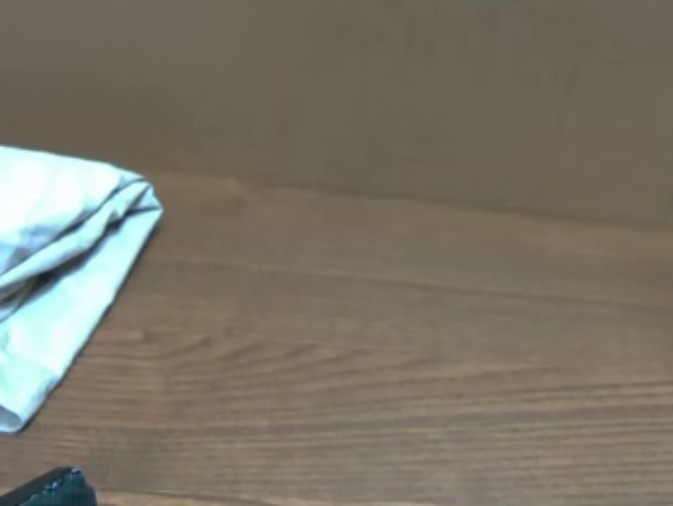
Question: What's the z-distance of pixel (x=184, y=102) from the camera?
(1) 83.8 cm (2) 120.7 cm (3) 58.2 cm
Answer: (3)

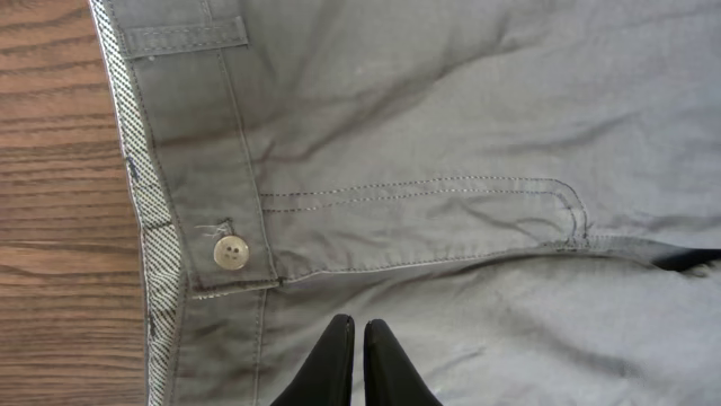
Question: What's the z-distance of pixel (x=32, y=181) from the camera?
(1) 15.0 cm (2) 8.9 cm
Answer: (1)

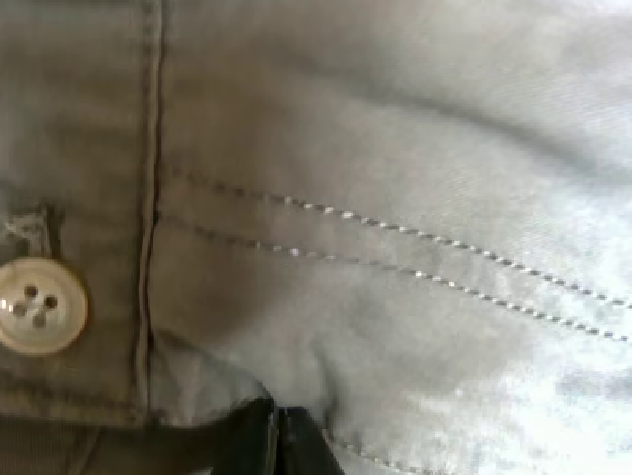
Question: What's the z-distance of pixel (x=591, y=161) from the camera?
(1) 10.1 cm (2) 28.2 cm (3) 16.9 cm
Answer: (1)

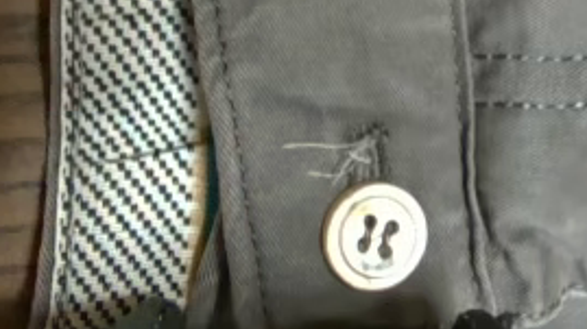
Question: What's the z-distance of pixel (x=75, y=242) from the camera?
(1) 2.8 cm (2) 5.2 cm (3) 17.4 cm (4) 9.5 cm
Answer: (4)

